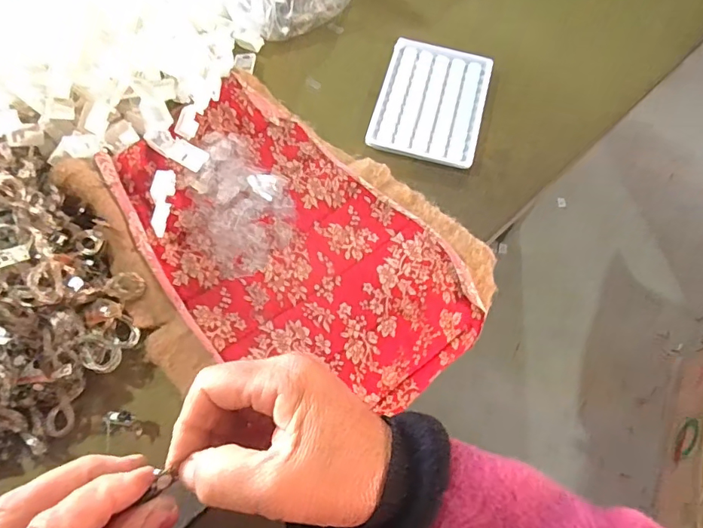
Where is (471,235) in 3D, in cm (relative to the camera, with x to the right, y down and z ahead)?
(9.6, -2.3, 38.6)

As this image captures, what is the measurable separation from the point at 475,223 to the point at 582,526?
0.743 feet

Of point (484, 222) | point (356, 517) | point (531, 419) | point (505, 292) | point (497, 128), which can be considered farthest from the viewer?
point (505, 292)

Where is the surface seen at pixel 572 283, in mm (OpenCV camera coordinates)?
(533, 48, 1168)

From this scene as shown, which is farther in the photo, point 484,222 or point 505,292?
point 505,292

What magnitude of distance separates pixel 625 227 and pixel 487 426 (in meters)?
0.619

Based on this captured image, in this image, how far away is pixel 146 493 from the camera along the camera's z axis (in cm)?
23.0

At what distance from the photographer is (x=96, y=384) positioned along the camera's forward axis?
33.9 cm

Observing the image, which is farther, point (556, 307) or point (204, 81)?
point (556, 307)

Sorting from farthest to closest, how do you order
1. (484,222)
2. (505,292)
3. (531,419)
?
(505,292), (531,419), (484,222)

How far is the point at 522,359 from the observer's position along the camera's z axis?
1.071m

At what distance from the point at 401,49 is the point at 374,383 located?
0.320m

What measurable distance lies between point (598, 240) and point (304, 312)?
107.5cm

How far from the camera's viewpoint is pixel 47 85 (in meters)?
0.393

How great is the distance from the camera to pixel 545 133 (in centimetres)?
44.7

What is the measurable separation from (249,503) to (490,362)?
0.930 meters

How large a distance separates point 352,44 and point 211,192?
222 mm

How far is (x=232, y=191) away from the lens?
1.307ft

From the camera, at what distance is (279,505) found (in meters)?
0.211

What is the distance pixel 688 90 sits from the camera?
1.364 metres

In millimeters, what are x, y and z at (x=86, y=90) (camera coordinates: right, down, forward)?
(-215, -141, 392)

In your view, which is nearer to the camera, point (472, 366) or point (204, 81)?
point (204, 81)

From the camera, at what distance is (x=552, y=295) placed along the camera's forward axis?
1.112m
